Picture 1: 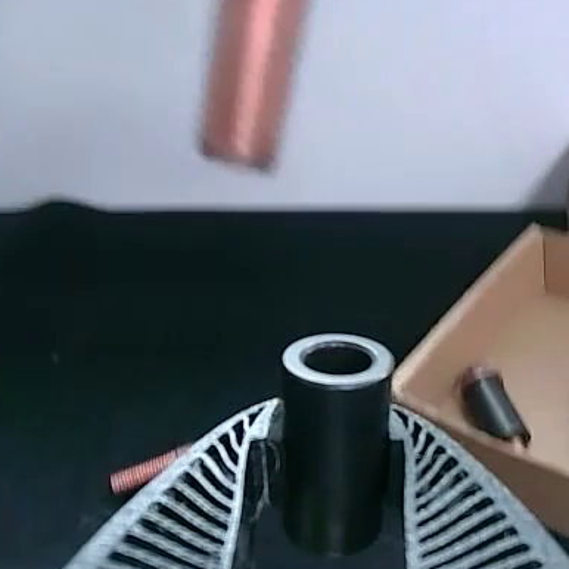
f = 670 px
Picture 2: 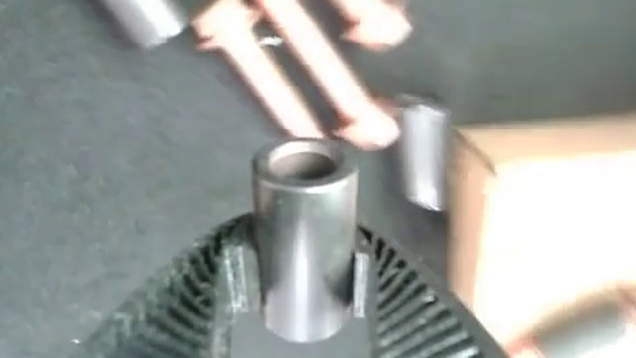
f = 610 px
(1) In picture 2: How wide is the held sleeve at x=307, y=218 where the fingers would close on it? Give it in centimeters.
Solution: 1.9 centimeters.
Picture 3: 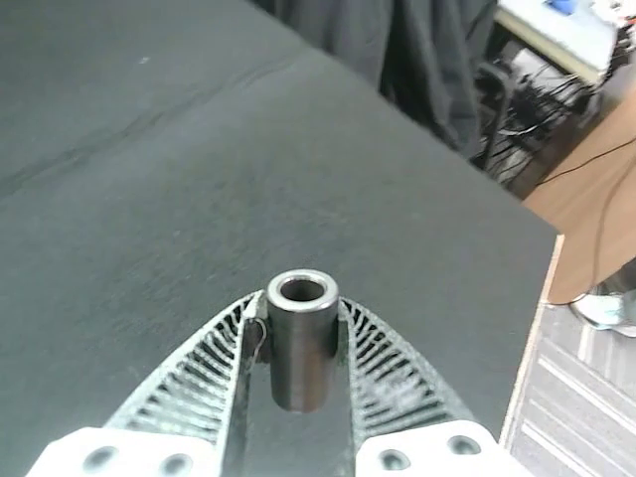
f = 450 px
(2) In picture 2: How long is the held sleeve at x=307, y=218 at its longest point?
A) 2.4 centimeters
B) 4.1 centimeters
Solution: B
